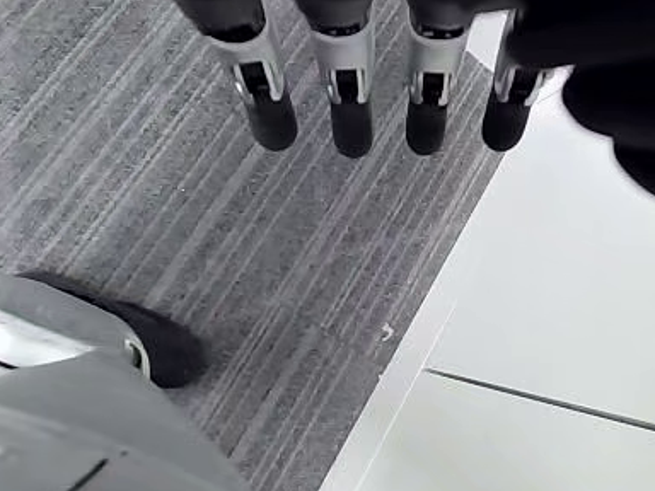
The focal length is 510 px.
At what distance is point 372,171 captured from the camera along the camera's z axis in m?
0.63

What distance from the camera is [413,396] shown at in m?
0.52

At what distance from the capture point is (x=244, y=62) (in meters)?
0.13

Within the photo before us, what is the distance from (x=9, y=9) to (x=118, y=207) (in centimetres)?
22.0

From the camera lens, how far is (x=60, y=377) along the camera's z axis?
22.5cm

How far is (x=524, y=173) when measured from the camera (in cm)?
58.2

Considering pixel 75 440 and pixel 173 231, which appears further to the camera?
pixel 173 231

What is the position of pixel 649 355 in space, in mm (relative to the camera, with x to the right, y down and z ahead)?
(183, 63, 276)

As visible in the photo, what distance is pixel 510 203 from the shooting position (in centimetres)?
57.0

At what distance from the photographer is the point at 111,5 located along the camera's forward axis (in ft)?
1.91

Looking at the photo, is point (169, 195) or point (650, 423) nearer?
point (650, 423)

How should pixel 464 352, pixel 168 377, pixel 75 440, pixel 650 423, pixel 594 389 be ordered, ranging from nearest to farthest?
1. pixel 75 440
2. pixel 650 423
3. pixel 594 389
4. pixel 464 352
5. pixel 168 377

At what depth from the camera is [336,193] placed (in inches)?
24.55

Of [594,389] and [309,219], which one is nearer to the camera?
[594,389]

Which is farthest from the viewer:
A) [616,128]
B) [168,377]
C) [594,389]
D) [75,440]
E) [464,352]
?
[168,377]

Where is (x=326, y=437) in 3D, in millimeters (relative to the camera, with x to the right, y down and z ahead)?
(1, 213, 605)

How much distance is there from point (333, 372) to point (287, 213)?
0.623 feet

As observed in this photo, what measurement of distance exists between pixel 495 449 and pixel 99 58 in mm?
536

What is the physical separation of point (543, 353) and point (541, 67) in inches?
13.27

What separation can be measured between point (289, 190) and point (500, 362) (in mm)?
316

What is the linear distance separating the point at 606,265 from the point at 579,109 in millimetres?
329

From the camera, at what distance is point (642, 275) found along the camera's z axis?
31.6 cm

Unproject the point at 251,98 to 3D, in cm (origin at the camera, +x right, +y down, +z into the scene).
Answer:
(-2.0, -4.1, 14.4)
